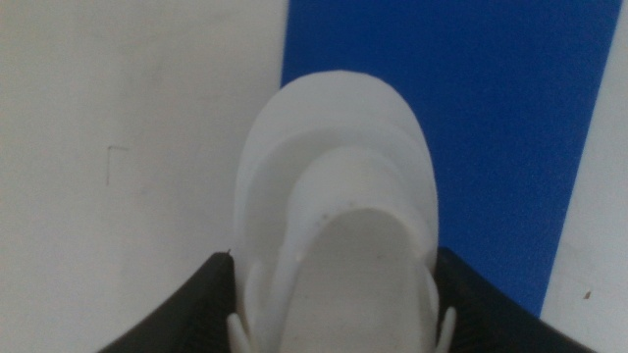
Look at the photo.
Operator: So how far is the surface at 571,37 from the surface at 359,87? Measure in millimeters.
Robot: Close to 69mm.
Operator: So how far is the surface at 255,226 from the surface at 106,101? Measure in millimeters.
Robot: Close to 92mm.
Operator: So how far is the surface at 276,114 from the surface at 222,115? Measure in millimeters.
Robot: Close to 21mm.
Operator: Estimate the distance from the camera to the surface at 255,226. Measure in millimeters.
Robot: I'd estimate 110mm.
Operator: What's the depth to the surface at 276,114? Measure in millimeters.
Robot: 154mm or so.
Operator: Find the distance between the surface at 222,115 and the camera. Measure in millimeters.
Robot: Looks like 161mm.
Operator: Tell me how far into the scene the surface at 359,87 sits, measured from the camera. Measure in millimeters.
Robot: Depth: 153mm.
